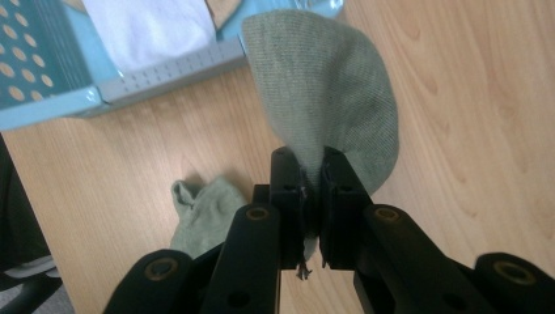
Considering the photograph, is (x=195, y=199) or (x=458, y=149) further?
(x=458, y=149)

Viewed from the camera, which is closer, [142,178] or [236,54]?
[236,54]

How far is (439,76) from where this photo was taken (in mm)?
249

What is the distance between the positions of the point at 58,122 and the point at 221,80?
134 mm

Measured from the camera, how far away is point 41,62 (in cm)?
20.2

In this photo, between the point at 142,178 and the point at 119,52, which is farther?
the point at 142,178

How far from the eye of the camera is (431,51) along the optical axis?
9.71 inches

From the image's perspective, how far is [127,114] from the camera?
0.747 ft

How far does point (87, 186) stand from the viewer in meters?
0.228

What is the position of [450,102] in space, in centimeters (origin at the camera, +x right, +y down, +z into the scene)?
(15.5, -4.9, 25.1)

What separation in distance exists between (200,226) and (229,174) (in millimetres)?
47

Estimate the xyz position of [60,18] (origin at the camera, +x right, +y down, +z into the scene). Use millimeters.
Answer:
(-167, -108, 219)

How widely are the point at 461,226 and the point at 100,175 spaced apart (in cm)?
31.7

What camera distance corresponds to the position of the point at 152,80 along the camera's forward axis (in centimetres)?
15.0

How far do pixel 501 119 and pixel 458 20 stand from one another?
0.098 m

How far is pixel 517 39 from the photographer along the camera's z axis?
253 millimetres

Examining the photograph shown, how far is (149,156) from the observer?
231mm
